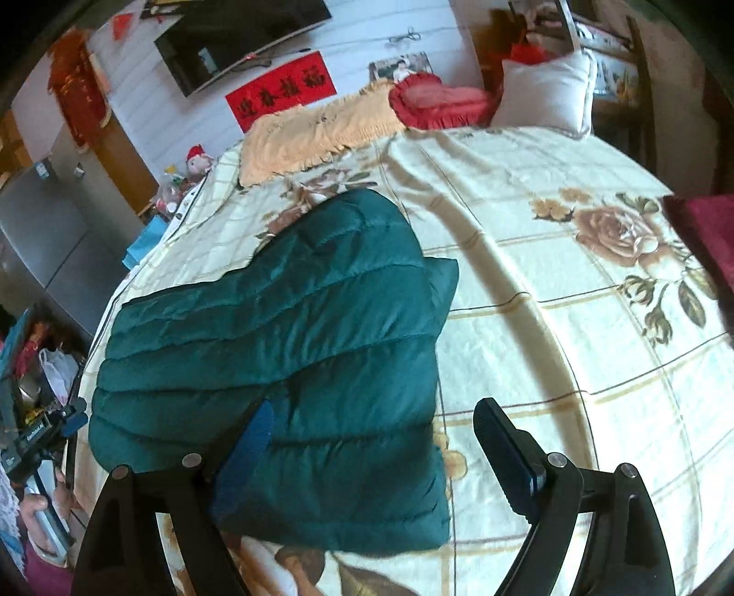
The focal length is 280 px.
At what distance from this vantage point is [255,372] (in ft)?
0.57

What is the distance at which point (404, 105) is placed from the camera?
2.542 ft

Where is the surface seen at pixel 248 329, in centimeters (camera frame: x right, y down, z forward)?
(-8.9, 0.3, 19.5)

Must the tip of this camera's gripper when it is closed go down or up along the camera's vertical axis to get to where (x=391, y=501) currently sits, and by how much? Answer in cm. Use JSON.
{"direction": "down", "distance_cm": 4.8}

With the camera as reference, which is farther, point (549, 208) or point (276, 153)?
point (276, 153)

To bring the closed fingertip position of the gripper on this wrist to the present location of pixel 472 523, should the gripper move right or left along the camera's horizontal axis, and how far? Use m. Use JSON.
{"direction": "right", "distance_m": 0.065}

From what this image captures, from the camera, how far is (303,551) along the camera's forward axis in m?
0.16

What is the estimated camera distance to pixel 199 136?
991 mm

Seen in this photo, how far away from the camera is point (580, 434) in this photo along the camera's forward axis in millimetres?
143

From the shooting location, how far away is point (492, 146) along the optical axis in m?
0.45

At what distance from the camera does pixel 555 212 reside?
0.941ft

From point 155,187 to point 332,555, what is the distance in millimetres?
1857

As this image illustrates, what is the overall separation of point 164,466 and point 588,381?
33.0 cm

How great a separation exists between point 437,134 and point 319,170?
0.31 m

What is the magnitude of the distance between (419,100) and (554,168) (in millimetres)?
656

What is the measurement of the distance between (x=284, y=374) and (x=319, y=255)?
82 mm

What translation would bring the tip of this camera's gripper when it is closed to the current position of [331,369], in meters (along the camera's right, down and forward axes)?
(-0.021, -0.014, 0.016)

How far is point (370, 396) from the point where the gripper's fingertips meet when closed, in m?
0.004

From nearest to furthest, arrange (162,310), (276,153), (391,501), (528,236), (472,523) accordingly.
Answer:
(391,501)
(472,523)
(162,310)
(528,236)
(276,153)

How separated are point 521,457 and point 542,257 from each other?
0.25 meters

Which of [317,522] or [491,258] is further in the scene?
[491,258]

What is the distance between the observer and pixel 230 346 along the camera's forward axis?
0.19 m

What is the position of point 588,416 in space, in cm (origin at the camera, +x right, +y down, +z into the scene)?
(15.0, 6.3, 14.4)

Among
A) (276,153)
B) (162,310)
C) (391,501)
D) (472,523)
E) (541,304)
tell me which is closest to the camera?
(391,501)

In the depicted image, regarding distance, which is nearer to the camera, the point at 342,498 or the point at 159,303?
the point at 342,498

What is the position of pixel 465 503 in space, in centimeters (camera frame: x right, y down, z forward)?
(6.3, 11.7, 15.1)

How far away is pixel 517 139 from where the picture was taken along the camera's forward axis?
451mm
